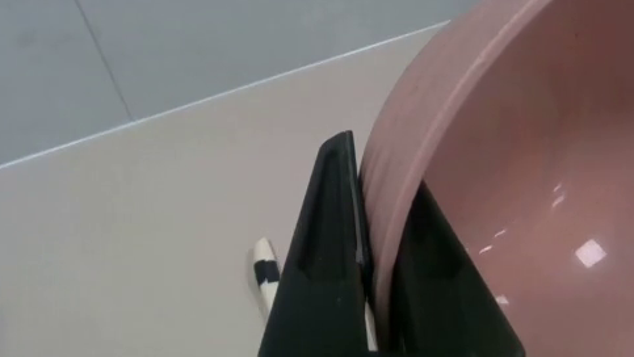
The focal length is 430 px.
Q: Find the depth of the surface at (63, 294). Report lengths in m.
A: 0.433
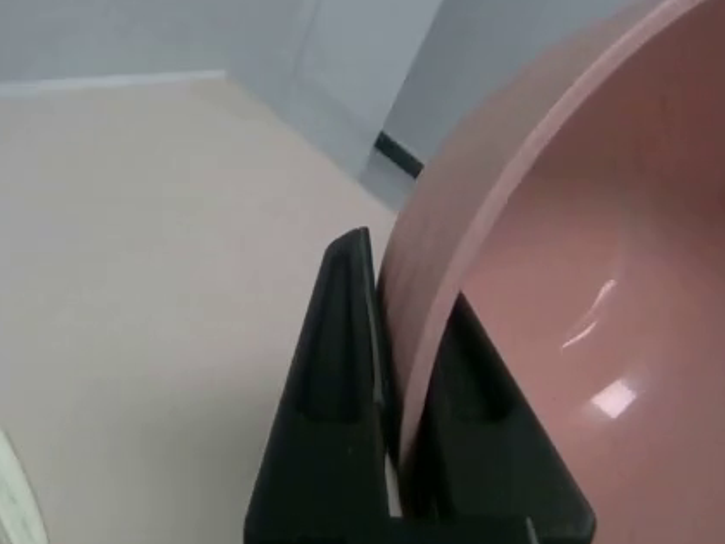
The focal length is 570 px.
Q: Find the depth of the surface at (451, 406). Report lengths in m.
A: 0.079
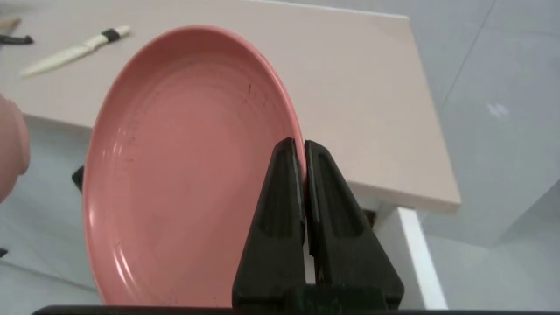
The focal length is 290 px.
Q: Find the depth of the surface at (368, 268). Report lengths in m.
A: 0.072
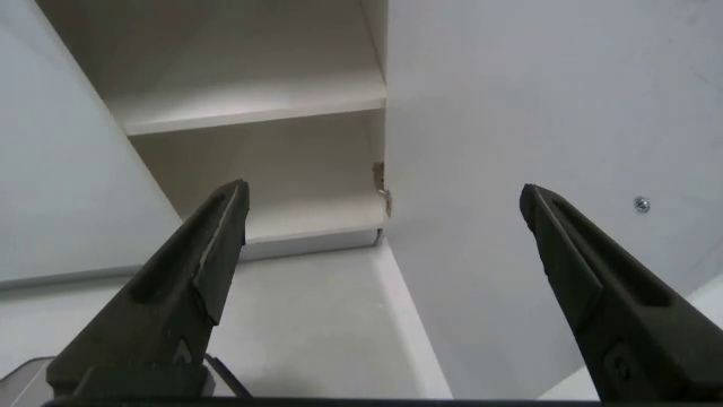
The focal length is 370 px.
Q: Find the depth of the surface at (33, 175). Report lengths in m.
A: 0.546
